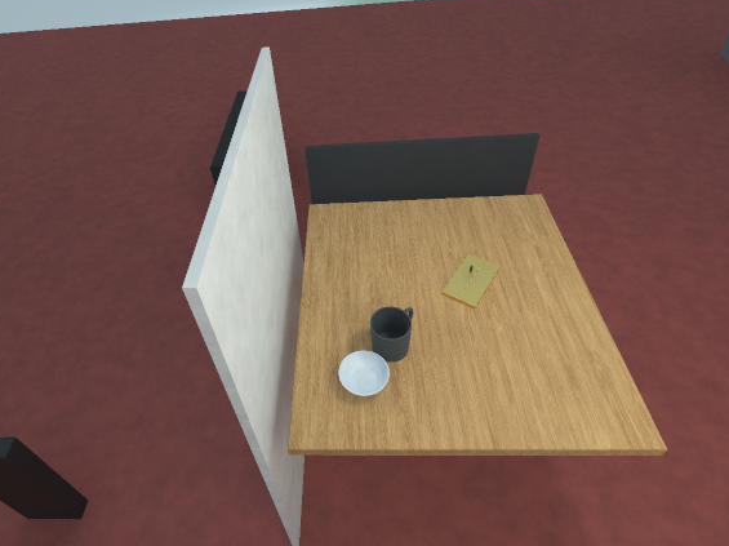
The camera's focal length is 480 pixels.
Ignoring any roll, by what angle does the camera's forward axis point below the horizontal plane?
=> 47°.
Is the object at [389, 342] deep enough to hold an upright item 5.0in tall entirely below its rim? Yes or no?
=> No.
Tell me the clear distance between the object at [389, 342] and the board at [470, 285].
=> 5.3in.
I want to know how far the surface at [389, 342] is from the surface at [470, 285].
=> 13.0in.
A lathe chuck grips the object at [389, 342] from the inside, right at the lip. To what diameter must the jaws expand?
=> 3.5in.
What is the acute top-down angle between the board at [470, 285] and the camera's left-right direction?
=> 57°.
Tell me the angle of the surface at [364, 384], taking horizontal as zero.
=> 2°.
